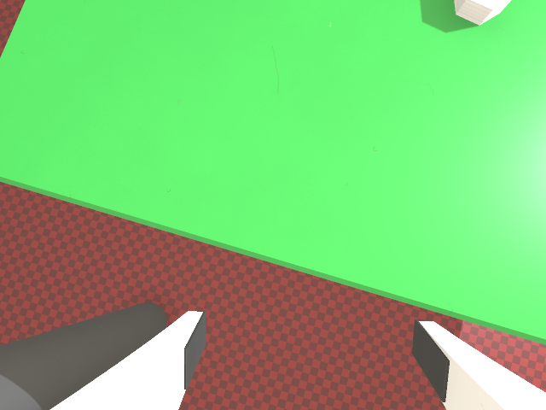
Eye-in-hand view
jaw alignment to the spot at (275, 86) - 1.3 cm to the left / 8.9 cm up
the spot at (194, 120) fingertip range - 9.5 cm
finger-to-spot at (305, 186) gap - 5.6 cm
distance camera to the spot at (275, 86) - 15.6 cm
